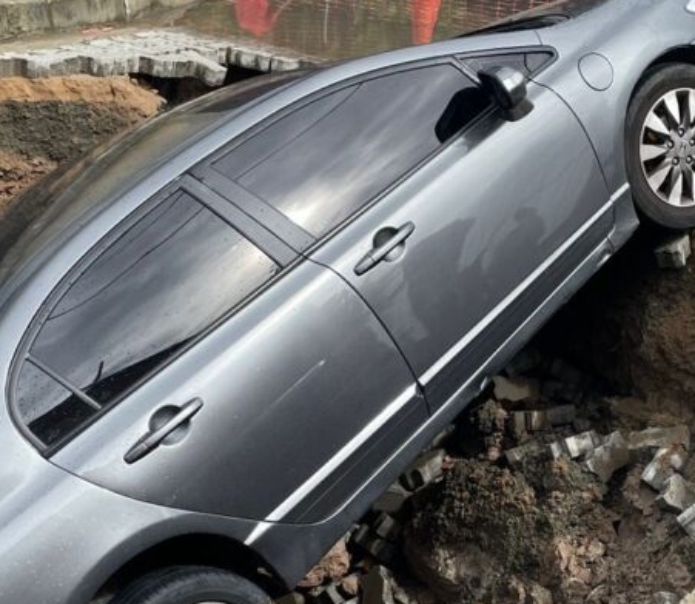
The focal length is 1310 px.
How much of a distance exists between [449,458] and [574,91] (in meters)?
1.89

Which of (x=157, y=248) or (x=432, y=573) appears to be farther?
(x=432, y=573)

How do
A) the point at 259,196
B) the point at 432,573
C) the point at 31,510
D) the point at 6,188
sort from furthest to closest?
the point at 6,188
the point at 432,573
the point at 259,196
the point at 31,510

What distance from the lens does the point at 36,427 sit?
12.8 feet

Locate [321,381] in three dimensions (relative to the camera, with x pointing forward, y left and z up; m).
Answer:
(4.33, 0.09, -0.27)

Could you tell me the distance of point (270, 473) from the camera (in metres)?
4.21

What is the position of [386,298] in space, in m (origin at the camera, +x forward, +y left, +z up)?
(4.51, -0.13, 0.01)

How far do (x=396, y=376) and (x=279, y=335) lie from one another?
19.9 inches

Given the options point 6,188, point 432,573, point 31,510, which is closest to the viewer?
point 31,510

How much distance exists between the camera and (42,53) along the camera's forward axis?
23.2ft

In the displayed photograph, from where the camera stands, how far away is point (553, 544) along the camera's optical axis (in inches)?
215

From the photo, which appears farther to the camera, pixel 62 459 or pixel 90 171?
pixel 90 171

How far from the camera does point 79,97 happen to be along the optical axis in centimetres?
696

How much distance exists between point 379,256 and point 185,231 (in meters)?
0.67

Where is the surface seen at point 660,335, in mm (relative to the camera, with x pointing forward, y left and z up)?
(6075, -1455, -157)

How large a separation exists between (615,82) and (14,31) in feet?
12.3

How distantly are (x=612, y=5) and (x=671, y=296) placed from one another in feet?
4.43

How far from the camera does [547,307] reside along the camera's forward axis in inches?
201

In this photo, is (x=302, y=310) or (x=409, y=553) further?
(x=409, y=553)

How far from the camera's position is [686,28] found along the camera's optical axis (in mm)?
5667

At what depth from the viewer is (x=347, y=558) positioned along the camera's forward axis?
581 cm

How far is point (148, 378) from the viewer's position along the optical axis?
13.4 ft

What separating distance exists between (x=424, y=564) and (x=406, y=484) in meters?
0.46
